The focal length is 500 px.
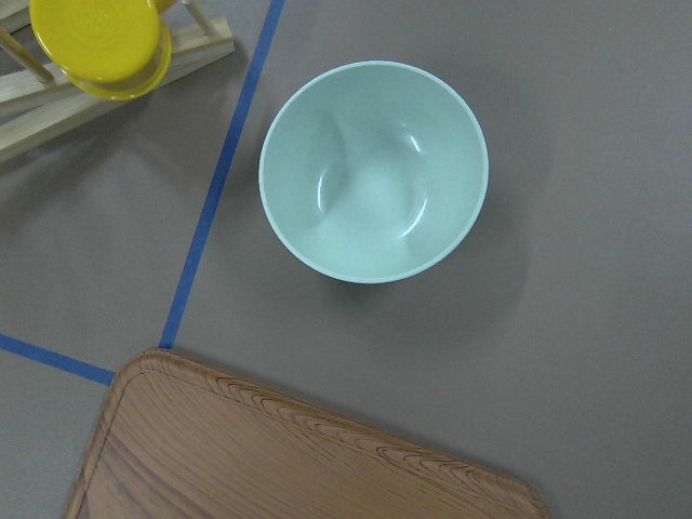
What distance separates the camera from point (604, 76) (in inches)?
13.56

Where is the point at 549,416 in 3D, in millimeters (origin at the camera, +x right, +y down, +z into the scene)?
(128, 98, 318)

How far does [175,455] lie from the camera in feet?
1.075

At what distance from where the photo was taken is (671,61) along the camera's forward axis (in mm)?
341

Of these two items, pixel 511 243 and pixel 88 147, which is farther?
pixel 88 147

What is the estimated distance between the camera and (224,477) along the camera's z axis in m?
0.322

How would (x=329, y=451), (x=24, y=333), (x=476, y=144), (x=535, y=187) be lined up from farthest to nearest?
(x=24, y=333), (x=535, y=187), (x=329, y=451), (x=476, y=144)

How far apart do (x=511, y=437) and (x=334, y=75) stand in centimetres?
25.1

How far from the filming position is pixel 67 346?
36.0 centimetres

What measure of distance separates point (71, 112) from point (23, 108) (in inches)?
1.26

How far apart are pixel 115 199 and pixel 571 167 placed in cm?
32.5

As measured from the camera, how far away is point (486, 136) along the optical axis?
348mm

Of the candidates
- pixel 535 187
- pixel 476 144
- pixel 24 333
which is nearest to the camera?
pixel 476 144

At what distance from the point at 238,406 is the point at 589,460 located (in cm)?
22.4

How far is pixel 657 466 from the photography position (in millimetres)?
307

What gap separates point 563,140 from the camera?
1.120 feet

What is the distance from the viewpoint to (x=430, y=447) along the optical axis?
0.323m

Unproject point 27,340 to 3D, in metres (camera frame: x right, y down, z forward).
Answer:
(-0.232, 0.056, 0.364)

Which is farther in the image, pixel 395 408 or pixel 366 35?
pixel 366 35

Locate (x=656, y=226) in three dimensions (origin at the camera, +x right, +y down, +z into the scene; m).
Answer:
(0.202, -0.023, 0.327)

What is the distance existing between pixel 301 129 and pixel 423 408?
0.642 feet

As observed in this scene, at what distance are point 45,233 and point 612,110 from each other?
1.359ft

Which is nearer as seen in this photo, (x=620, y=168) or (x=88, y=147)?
(x=620, y=168)
